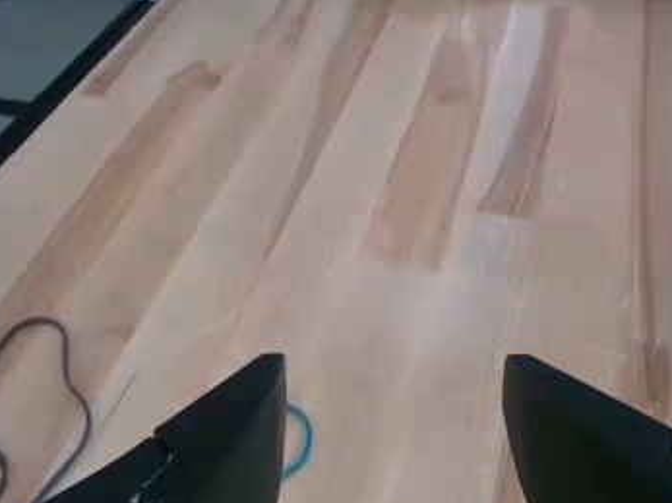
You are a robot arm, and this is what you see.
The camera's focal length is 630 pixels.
Q1. Camera-to-spot at pixel x=576, y=258 range?
A1. 0.321 metres.

Q2. Camera-to-spot at pixel x=97, y=120 range?
A2. 0.417 metres.

Q3. Camera-to-spot at pixel x=316, y=51 range?
A3. 0.460 metres.

Q4. Camera-to-spot at pixel x=610, y=209 range?
A4. 0.341 metres.

Q5. Camera-to-spot at pixel x=80, y=39 range?
A5. 2.124 metres.

Q6. Camera-to-spot at pixel x=599, y=296 range?
A6. 0.303 metres.

Q7. Estimate how far from the lens the spot at pixel x=450, y=482 is.
A7. It's roughly 0.247 metres from the lens.

